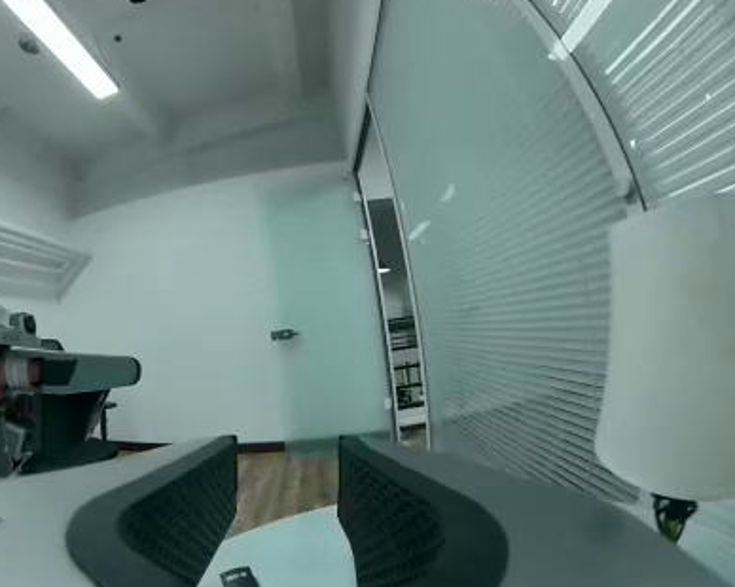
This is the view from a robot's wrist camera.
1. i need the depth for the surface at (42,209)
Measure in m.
1.600 m.
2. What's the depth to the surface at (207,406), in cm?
205.5 cm.
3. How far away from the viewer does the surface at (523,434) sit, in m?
0.697 m.
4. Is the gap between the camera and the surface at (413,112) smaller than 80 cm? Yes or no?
No.
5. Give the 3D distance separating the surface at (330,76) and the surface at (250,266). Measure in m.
2.063 m.
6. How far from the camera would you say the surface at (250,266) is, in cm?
226.2 cm.
